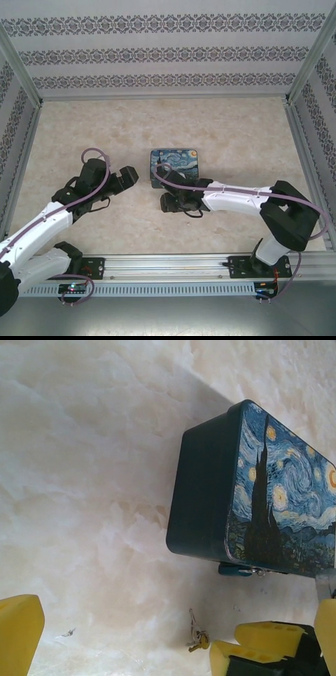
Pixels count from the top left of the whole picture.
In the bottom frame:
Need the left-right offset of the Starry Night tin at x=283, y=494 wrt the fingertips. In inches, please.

3.6 in to the right

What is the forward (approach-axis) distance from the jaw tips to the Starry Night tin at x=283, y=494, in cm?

15.1 cm

